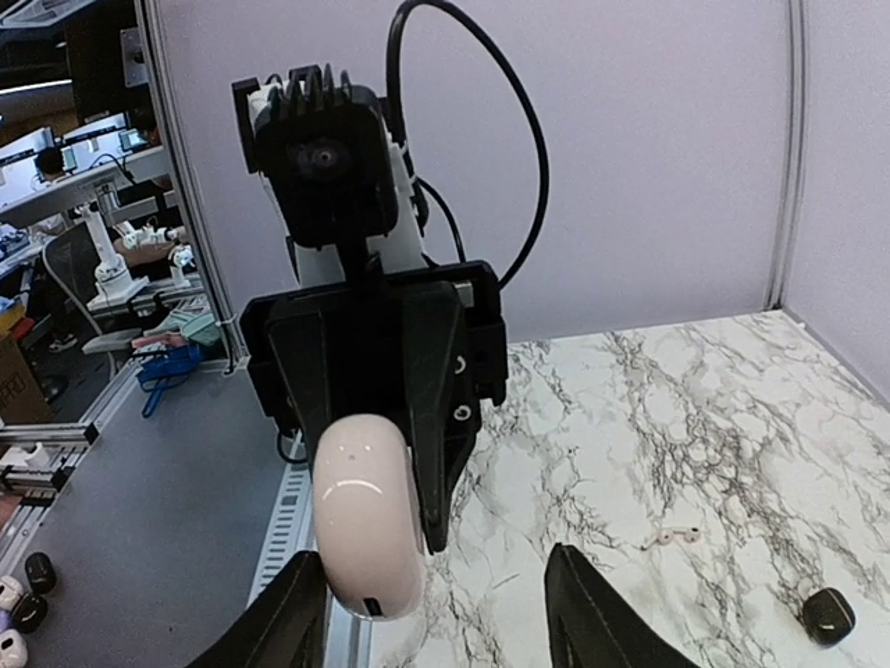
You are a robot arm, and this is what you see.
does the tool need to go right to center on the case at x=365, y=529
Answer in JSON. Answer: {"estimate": false}
